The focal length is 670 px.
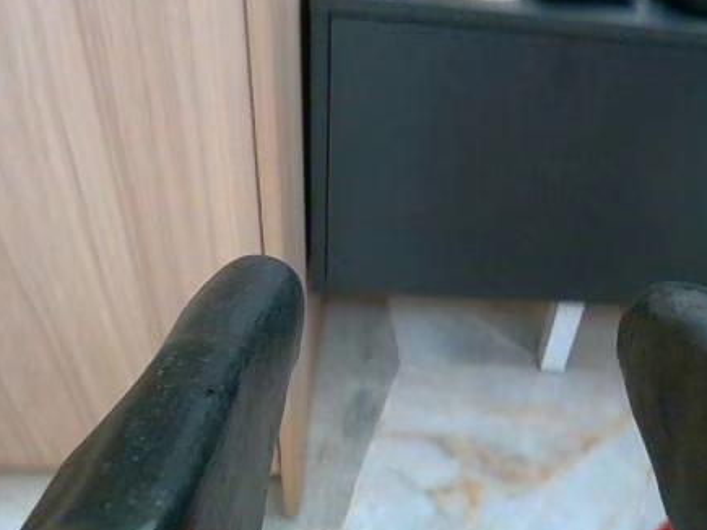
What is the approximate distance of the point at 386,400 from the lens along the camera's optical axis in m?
0.93

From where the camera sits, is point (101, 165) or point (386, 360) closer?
point (101, 165)

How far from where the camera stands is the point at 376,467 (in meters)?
0.85

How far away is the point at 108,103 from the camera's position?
1.550 ft

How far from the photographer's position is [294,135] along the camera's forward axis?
59.8 cm

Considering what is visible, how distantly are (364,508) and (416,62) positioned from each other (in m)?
0.52

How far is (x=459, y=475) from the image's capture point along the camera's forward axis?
2.753 ft

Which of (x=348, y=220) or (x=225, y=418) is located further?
(x=348, y=220)

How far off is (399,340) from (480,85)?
0.49 metres

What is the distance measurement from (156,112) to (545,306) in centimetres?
78.4

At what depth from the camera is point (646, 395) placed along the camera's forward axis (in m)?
0.09

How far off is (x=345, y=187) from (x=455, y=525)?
16.71 inches

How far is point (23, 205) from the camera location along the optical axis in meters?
0.53

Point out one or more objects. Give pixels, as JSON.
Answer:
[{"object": "cabinet", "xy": [574, 168]}]

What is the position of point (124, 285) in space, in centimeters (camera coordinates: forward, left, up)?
(57.2, 18.9, -1.7)

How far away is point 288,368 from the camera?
102 millimetres

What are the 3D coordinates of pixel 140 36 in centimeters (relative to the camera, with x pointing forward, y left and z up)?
(44.2, 13.5, 14.6)
